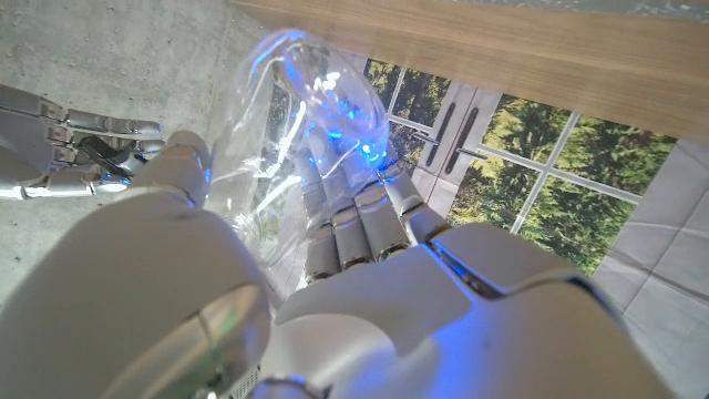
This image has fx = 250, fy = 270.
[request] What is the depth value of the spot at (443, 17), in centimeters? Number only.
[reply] 29.8
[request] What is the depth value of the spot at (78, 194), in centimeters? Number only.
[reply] 23.9
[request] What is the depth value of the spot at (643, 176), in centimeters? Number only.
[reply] 35.2
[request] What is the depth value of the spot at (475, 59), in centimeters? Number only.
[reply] 36.8
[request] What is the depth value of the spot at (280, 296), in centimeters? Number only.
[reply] 84.9
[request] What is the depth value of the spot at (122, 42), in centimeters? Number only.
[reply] 56.9
